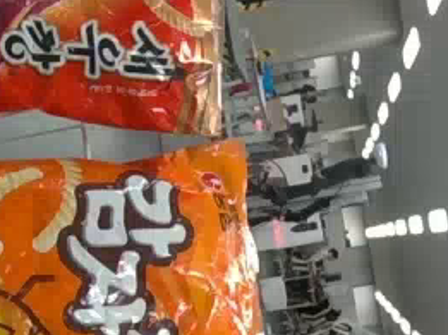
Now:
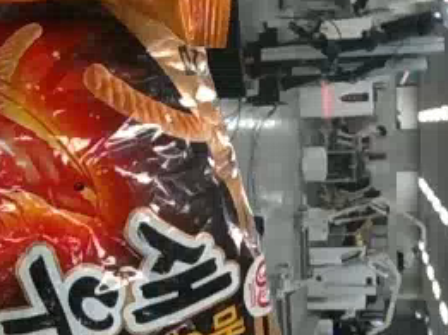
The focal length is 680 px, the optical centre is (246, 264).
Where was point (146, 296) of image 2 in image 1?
out of view
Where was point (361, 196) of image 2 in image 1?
[323, 320]
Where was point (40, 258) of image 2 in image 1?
out of view
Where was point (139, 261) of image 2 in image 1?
out of view
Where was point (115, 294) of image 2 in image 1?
out of view
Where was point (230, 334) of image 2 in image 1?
out of view
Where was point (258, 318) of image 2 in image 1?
out of view
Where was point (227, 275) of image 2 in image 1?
out of view
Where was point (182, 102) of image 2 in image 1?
out of view
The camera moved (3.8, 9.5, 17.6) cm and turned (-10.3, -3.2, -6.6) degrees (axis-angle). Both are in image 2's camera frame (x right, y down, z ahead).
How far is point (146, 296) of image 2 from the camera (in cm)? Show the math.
Same point in image 1: out of view, so can't triangulate
Depth by eye ≈ 24.0 cm
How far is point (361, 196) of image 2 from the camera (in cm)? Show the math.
Same point in image 1: (323, 320)
Lens distortion: small
With the camera's turn undone = (323, 320) rotated by (10.3, 3.2, 6.6) degrees = (362, 208)
Disparity in y = 208 − 196 = 12 px
Pixels from centre = 208 − 264 = -56 px
Depth = (focal length × move down − pixels from centre × move ahead) / disparity = (680 × 9.5 − (-56) × 17.6) / 12 = (6460 − (-985.6)) / 12 = 7445.6 / 12 = 620.5 cm
